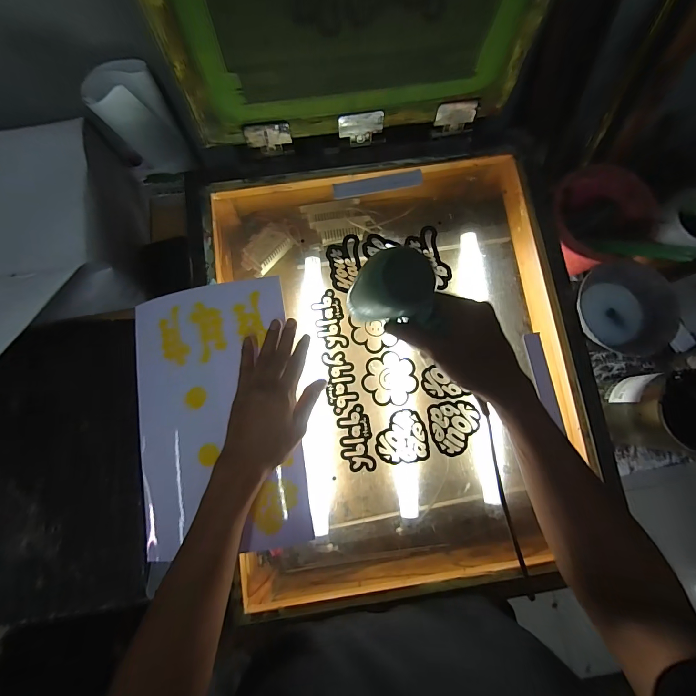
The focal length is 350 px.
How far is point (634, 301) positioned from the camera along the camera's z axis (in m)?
0.587

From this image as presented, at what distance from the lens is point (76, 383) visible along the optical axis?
0.588 meters

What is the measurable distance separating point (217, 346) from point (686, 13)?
0.743 metres

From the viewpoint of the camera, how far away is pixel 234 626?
1.302ft

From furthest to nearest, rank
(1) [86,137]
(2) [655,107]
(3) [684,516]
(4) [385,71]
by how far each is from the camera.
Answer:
(3) [684,516] → (2) [655,107] → (1) [86,137] → (4) [385,71]

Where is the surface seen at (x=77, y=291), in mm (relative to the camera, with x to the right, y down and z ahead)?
(-383, -81, 493)

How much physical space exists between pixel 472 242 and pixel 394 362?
10.44 inches

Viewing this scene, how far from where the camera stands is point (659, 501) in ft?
4.480

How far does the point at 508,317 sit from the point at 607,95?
37.1 cm

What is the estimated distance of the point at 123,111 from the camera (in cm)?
44.0

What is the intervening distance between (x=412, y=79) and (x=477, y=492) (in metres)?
0.553

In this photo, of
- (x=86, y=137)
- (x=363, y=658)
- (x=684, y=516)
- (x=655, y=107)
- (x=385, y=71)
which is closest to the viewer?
(x=363, y=658)

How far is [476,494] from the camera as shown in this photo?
0.513 meters

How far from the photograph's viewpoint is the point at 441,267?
18.43 inches

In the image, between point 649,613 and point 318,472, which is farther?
point 318,472

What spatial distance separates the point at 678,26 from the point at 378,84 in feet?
1.381

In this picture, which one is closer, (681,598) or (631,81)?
(681,598)

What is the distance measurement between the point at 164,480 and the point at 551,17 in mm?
844

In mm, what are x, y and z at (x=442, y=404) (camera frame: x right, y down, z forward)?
(119, 71, 437)

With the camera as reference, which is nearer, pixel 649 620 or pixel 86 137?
pixel 649 620

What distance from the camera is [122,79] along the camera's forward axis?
0.423m

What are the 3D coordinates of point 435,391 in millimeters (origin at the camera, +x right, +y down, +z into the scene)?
(110, 55, 441)

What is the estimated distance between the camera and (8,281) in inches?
18.29
